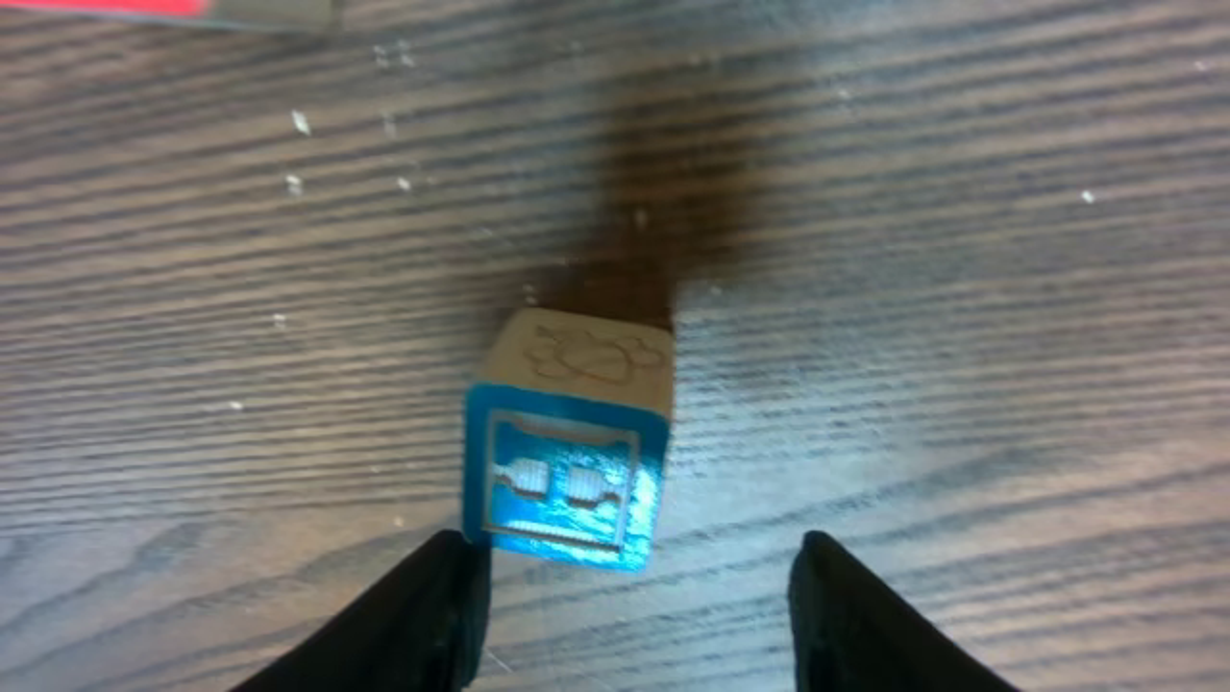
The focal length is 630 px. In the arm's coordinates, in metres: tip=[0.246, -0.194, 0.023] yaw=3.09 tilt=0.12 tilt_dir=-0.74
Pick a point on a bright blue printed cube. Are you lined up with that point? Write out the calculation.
Bright blue printed cube: pixel (567, 462)
Going straight down, the gripper lands at: (610, 568)
Gap right in the image ≈ -0.006 m
Gap up in the image ≈ 0.019 m
Image right, in the arm's axes = (cos(yaw), sin(yaw)) = (cos(3.09), sin(3.09)) = (-0.999, 0.052)
Image up, in the arm's axes = (-sin(yaw), cos(yaw)) = (-0.052, -0.999)
Move = gap right * image right + gap up * image up = -0.006 * (-0.999, 0.052) + 0.019 * (-0.052, -0.999) = (0.005, -0.019) m
Goal = tip + move = (0.246, -0.194) + (0.005, -0.019) = (0.251, -0.213) m
Length of the move = sqrt(0.005^2 + (-0.019)^2) = 0.01965 m
Lined up (within 0.02 m)? 0.01965 < 0.02, so yes
